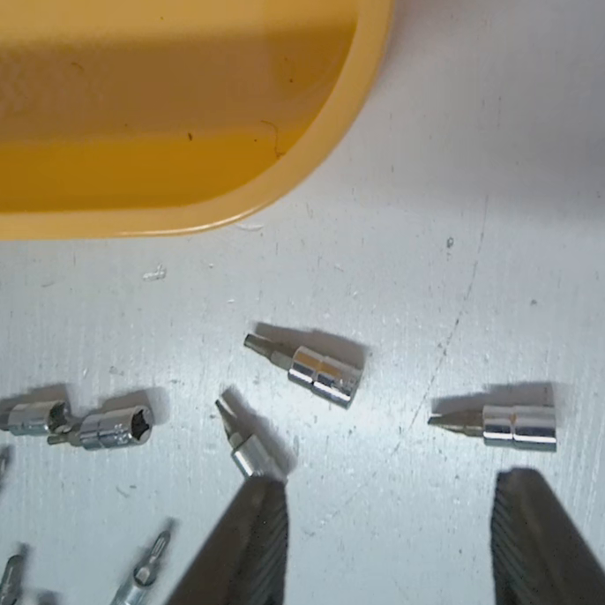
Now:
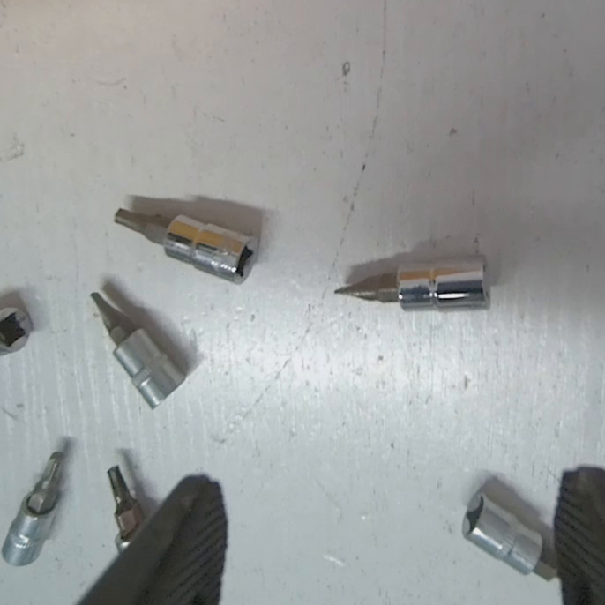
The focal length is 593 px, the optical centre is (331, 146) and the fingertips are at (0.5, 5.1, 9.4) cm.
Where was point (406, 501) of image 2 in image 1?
[467, 600]
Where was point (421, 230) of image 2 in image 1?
[500, 376]
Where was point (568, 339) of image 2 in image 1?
out of view
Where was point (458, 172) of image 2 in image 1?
[535, 334]
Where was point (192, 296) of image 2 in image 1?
[299, 410]
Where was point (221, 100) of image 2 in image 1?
[342, 254]
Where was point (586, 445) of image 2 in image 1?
out of view
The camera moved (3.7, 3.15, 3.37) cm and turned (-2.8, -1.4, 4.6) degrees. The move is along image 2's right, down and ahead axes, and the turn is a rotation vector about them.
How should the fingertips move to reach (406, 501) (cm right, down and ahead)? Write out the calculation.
In image 1: (467, 600)
Lens distortion: small
Without the rotation = (467, 600) rotated by (2.8, 1.4, -4.6) degrees = (511, 546)
Disparity in x = 511 - 406 = 105 px
Pixels from centre = 511 - 331 = 180 px
Depth = (focal length * move right - pixels from centre * move ahead) / disparity = (593 * 3.7 - 180 * 3.37) / 105 = (2194.1 - 606.6) / 105 = 1587.5 / 105 = 15.1 cm
Right of the camera ~ 1.9 cm
Down from the camera ~ 8.5 cm
From the fingertips = (right, down, depth) - fingertips = (1.9, 8.5, 15.1) - (0.5, 5.1, 9.4) = (1.4, 3.4, 5.7) cm
Would closing now pinch that exact spot? no
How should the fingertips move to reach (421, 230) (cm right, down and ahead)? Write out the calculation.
In image 1: (500, 376)
Lens distortion: small
Without the rotation = (500, 376) rotated by (2.8, 1.4, -4.6) degrees = (529, 330)
Disparity in x = 529 - 421 = 108 px
Pixels from centre = 529 - 331 = 198 px
Depth = (focal length * move right - pixels from centre * move ahead) / disparity = (593 * 3.7 - 198 * 3.37) / 108 = (2194.1 - 667.26) / 108 = 1526.84 / 108 = 14.1 cm
Right of the camera = (x - centre x) * depth / focal length = (421 - 331) * 14.1 / 593 = 2.1 cm
Down from the camera = (y - centre y) * depth / focal length = (230 - 146) * 14.1 / 593 = 2.0 cm
From the fingertips = (right, down, depth) - fingertips = (2.1, 2.0, 14.1) - (0.5, 5.1, 9.4) = (1.6, -3.1, 4.7) cm
Would closing now pinch that exact spot? no
